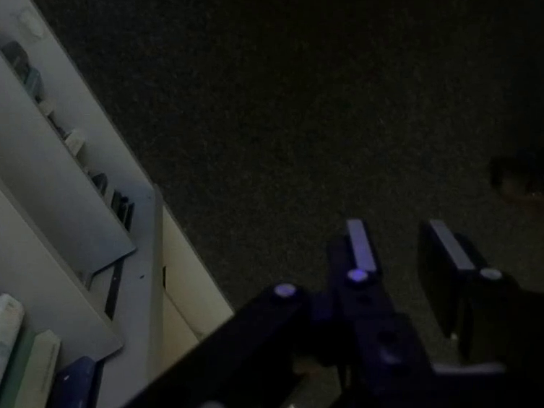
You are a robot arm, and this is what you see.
Which is more close to camera, the spot at (315, 63) or the spot at (541, 215)? spot at (315, 63)
Which is more close to camera, the spot at (498, 154) or the spot at (97, 48)? spot at (97, 48)
What's the depth of the spot at (503, 184) in this frame? Give it in meters. 1.60
Can you tell how far the spot at (420, 2) is from the camera? Give it in meters. 1.39
If I'm looking through this camera, how far away is the spot at (178, 290)? Give it in meters. 1.40
I need the actual distance from the spot at (541, 215) to the spot at (97, 48), not the on-screen one. Give it in meters. 1.52
